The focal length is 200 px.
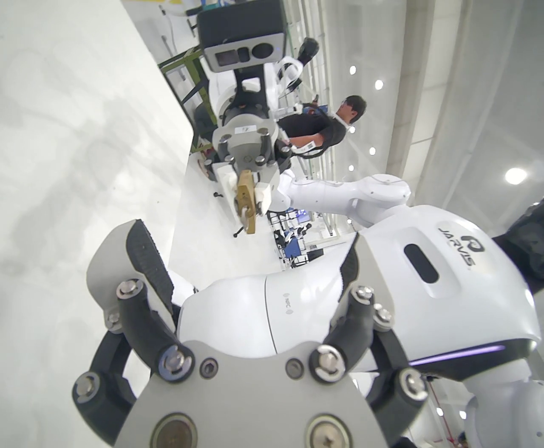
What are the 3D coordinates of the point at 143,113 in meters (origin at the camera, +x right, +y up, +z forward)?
(-0.229, 0.227, 0.398)

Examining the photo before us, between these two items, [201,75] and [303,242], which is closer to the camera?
[201,75]

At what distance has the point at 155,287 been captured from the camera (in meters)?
0.086

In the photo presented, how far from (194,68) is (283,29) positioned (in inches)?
66.14

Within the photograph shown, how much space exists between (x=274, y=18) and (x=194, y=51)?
1711 mm

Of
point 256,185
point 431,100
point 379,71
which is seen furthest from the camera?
point 379,71

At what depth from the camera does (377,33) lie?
3.370 meters

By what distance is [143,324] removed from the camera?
0.208 ft

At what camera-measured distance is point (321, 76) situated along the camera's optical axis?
496.2 cm

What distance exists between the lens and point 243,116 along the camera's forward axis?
22.4cm

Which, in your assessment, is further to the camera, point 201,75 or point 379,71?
point 379,71

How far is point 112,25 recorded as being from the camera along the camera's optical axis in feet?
1.159

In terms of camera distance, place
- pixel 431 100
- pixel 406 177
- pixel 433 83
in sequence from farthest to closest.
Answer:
pixel 406 177 > pixel 431 100 > pixel 433 83

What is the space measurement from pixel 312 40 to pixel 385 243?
103.76 inches

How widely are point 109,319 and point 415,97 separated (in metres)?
4.945

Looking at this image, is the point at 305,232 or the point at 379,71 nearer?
the point at 379,71

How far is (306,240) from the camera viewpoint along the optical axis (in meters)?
5.639

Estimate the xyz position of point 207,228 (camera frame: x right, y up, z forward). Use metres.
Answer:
(-0.514, -0.018, 2.100)

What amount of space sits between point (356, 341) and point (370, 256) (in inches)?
2.19

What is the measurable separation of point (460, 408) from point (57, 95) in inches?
252.71

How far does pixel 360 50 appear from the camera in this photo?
391.7 cm

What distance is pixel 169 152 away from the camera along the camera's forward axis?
45.9 cm

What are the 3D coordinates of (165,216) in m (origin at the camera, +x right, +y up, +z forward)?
(-0.174, 0.019, 0.385)
